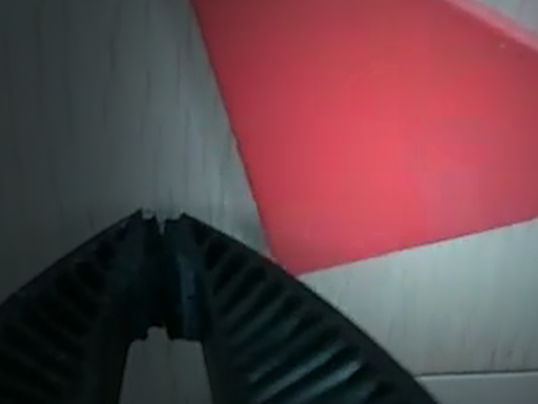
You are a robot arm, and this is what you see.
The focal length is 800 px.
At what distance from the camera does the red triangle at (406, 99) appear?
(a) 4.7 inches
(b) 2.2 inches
a
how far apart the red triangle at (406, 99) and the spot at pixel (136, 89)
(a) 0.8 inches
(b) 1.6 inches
b
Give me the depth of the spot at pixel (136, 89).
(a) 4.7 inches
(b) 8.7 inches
a
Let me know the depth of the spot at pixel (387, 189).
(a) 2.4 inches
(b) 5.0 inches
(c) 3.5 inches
b
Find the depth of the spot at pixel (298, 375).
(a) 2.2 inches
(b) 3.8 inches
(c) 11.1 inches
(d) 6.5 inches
b
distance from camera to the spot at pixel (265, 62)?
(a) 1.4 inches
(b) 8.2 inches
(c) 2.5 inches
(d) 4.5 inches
d
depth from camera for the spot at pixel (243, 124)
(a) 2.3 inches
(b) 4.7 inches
b
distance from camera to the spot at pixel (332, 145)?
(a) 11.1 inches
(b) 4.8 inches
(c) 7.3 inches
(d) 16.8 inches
b
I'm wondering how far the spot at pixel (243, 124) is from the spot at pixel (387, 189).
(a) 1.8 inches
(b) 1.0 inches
b
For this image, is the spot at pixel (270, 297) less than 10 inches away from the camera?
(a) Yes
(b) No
a
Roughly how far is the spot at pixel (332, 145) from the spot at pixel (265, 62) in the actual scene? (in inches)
0.7 inches
